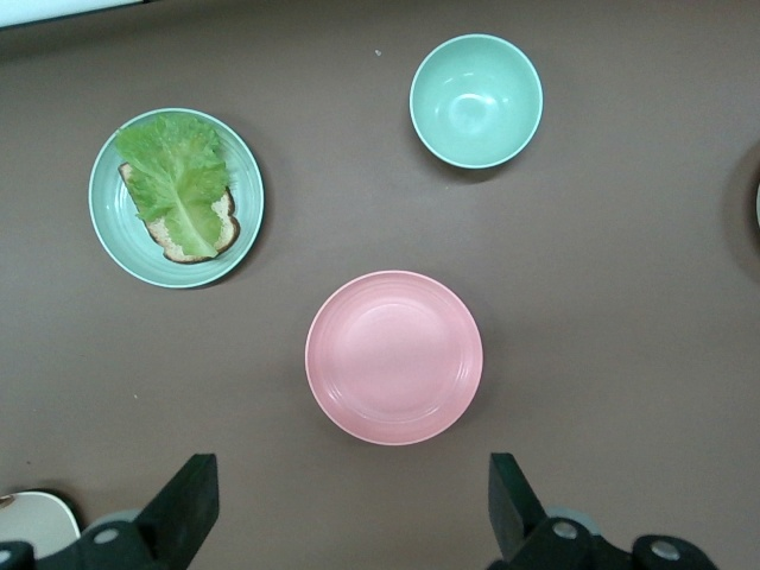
how far left or right do the fingers have to go to be in line with the pink plate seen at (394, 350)
=> Right 2.3 centimetres
How far forward, along the gripper's axis, is the pink plate from the tips of the jaws?
=> ~36.6 centimetres
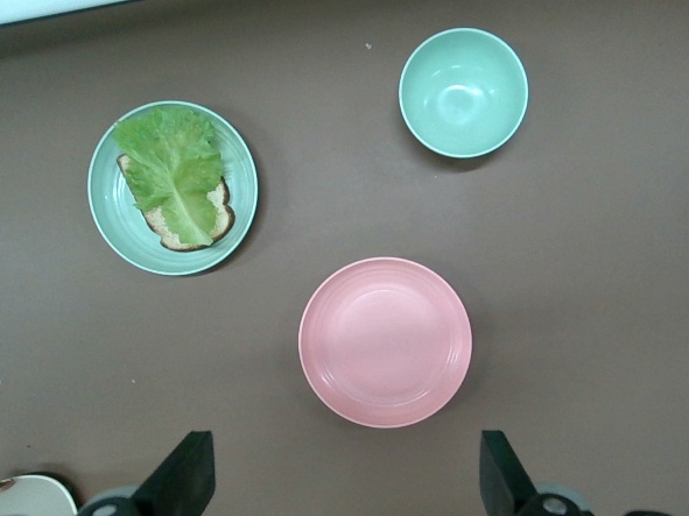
how far left or right do the fingers have to go to be in line with the pink plate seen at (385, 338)
=> Right 2.0 centimetres
How far forward, along the gripper's axis, is the pink plate from the tips of the jaws?
=> ~36.8 centimetres
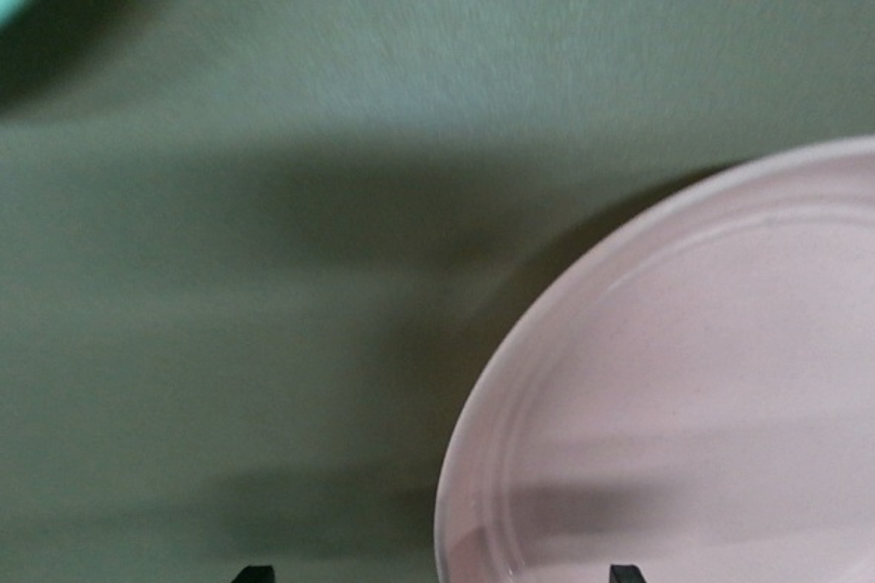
how far left or right do the fingers have to go to be in line with the pink plate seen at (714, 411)
=> Right 7.7 centimetres
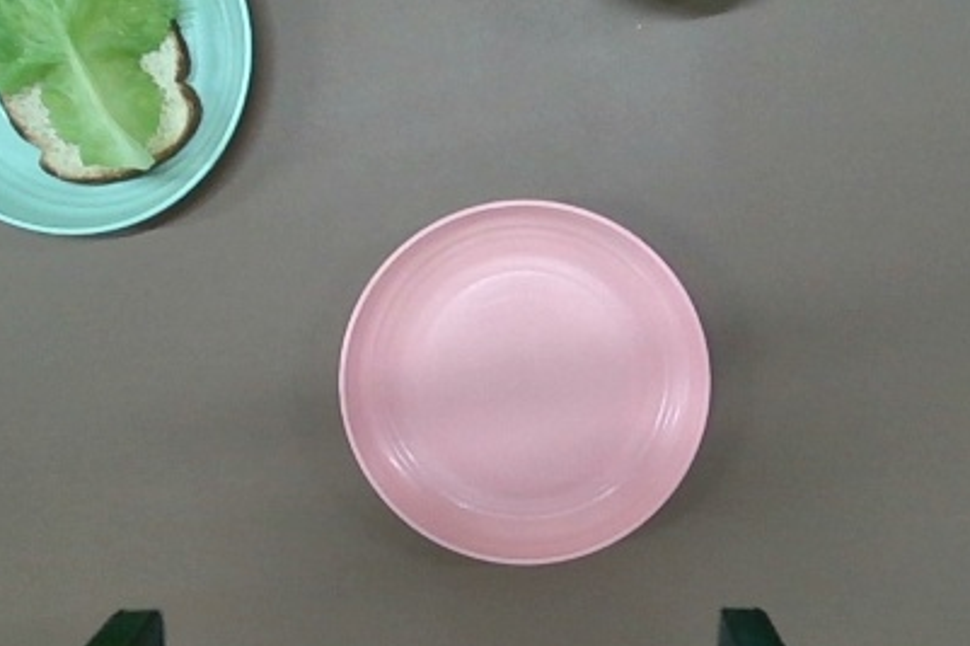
how far left or right do the fingers have to go to be in line with the pink plate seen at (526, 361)
=> Right 2.2 centimetres
